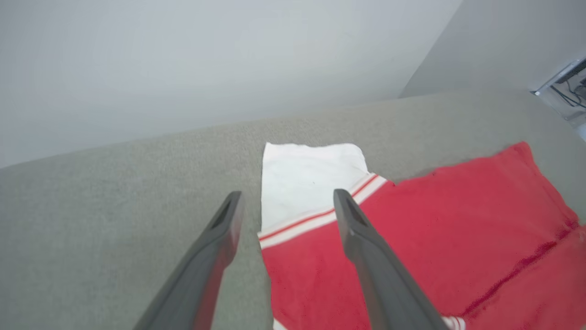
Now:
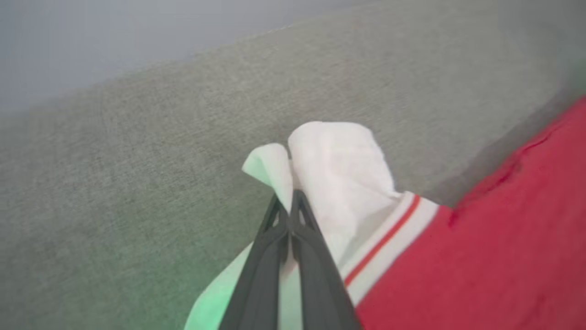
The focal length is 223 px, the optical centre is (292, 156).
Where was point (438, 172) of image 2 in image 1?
[396, 175]
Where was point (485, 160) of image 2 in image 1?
[426, 174]
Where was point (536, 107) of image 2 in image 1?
[467, 153]
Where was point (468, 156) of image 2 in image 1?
[415, 170]
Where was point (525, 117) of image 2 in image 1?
[457, 157]
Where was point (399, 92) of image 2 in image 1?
[378, 138]
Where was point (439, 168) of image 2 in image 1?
[397, 173]
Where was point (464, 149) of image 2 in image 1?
[413, 167]
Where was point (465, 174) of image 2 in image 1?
[412, 179]
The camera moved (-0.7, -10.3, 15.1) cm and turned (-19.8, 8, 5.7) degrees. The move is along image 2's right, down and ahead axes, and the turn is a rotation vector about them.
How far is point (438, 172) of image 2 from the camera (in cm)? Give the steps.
In image 1: (396, 175)
Lens distortion: small
With the camera's turn undone = (396, 175) rotated by (19.8, -8, -5.7) degrees = (361, 89)
Parallax in y = 89 - 172 = -83 px
Pixels from centre = 89 - 156 = -67 px
Depth = (focal length · move down - pixels from centre · move ahead) / parallax = (223 · (-10.3) - (-67) · 15.1) / (-83) = (-2296.9 - (-1011.7)) / (-83) = -1285.2 / (-83) = 15.5 cm
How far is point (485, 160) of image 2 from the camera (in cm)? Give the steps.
In image 1: (426, 174)
Lens distortion: small
With the camera's turn undone = (426, 174) rotated by (19.8, -8, -5.7) degrees = (388, 85)
Parallax in x = 388 - 485 = -97 px
Pixels from centre = 388 - 292 = 96 px
Depth = (focal length · move right - pixels from centre · move ahead) / parallax = (223 · (-0.7) - 96 · 15.1) / (-97) = (-156.1 - 1449.6) / (-97) = -1605.7 / (-97) = 16.6 cm
